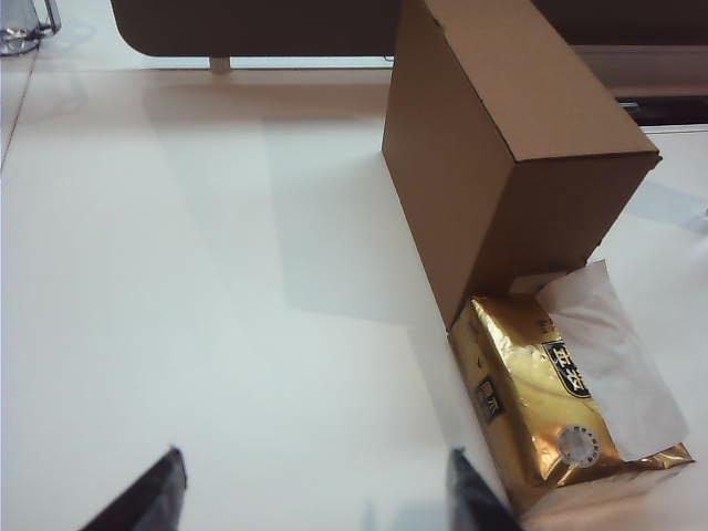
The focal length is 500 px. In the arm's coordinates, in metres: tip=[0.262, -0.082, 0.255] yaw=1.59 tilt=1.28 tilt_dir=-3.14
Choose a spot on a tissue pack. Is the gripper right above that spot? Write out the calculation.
Tissue pack: pixel (559, 461)
Spot straight below the gripper: below the picture
Error right in the picture ≈ 0.133 m
Error up in the picture ≈ 0.084 m
Picture right, in the arm's axes = (cos(yaw), sin(yaw)) = (cos(1.59), sin(1.59)) = (-0.019, 1.000)
Picture up, in the arm's axes = (-sin(yaw), cos(yaw)) = (-1.000, -0.019)
Move = error right * picture right + error up * picture up = 0.133 * (-0.019, 1.000) + 0.084 * (-1.000, -0.019) = (-0.087, 0.131) m
Goal = tip + move = (0.262, -0.082) + (-0.087, 0.131) = (0.175, 0.049) m
Distance to move = sqrt((-0.087)^2 + 0.131^2) = 0.157 m
Lined up (within 0.02 m)? 0.157 >= 0.02, so no
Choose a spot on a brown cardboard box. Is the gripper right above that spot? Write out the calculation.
Brown cardboard box: pixel (517, 159)
Spot straight below the gripper: below the picture
Error right in the picture ≈ 0.094 m
Error up in the picture ≈ 0.194 m
Picture right, in the arm's axes = (cos(yaw), sin(yaw)) = (cos(1.59), sin(1.59)) = (-0.019, 1.000)
Picture up, in the arm's axes = (-sin(yaw), cos(yaw)) = (-1.000, -0.019)
Move = error right * picture right + error up * picture up = 0.094 * (-0.019, 1.000) + 0.194 * (-1.000, -0.019) = (-0.196, 0.090) m
Goal = tip + move = (0.262, -0.082) + (-0.196, 0.090) = (0.066, 0.008) m
Distance to move = sqrt((-0.196)^2 + 0.090^2) = 0.216 m
Lined up (within 0.02 m)? 0.216 >= 0.02, so no
